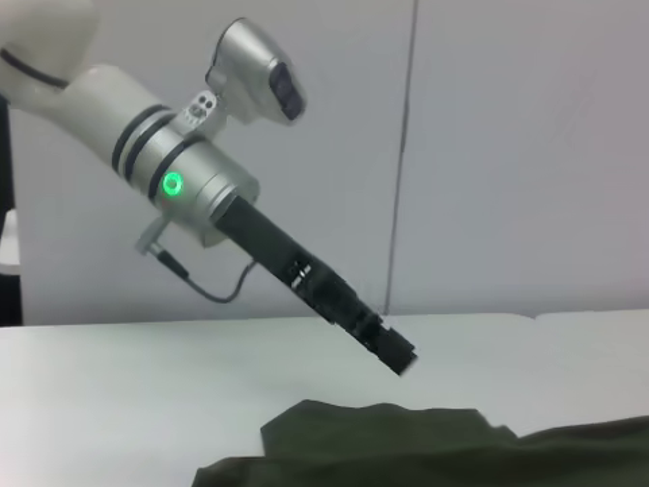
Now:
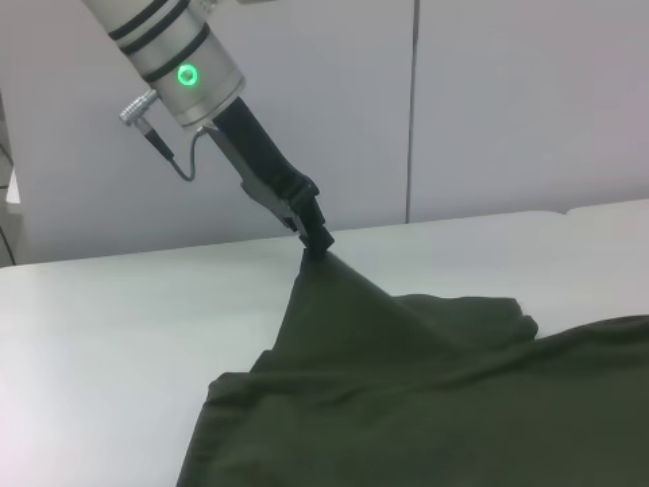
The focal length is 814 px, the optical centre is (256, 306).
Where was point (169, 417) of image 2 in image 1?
[159, 485]
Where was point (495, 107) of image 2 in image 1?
[475, 215]
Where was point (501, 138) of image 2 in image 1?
[478, 243]
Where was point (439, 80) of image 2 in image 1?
[424, 186]
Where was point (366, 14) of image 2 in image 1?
[362, 122]
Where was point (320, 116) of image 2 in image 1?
[313, 210]
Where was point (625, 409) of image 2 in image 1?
out of view
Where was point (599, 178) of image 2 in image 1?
[567, 288]
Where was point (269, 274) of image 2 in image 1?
[256, 354]
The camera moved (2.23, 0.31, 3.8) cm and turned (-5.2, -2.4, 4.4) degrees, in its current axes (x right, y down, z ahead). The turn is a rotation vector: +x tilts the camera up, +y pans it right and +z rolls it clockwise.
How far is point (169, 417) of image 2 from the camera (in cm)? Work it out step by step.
Match in image 1: (159, 485)
Lens distortion: small
Corrected for the turn = (159, 485) rotated by (5.2, 2.4, -4.4) degrees = (206, 414)
Shift in x = 206 - 169 = 37 px
Pixels from centre = 206 - 256 = -50 px
Depth = (focal length · move right - pixels from centre · move ahead) / shift = (814 · 2.23 - (-50) · 3.8) / 37 = (1815.22 - (-190)) / 37 = 2005.22 / 37 = 54.2 cm
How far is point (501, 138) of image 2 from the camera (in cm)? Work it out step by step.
Match in image 1: (478, 243)
Lens distortion: small
Corrected for the turn = (478, 243) rotated by (5.2, 2.4, -4.4) degrees = (510, 148)
Shift in y = 148 - 138 = 10 px
Pixels from centre = 148 - 306 = -158 px
Depth = (focal length · move down - pixels from centre · move ahead) / shift = (814 · 0.31 - (-158) · 3.8) / 10 = (252.34 - (-600.4)) / 10 = 852.74 / 10 = 85.3 cm
